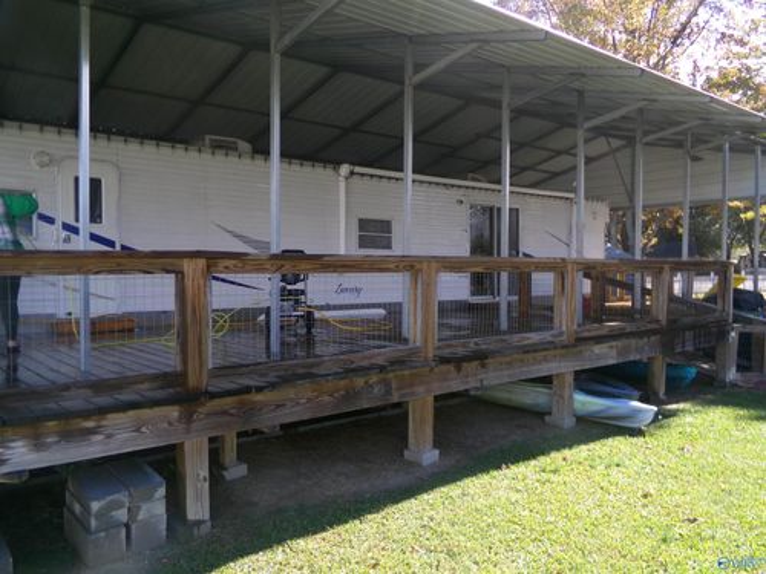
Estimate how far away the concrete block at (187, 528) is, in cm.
380.9
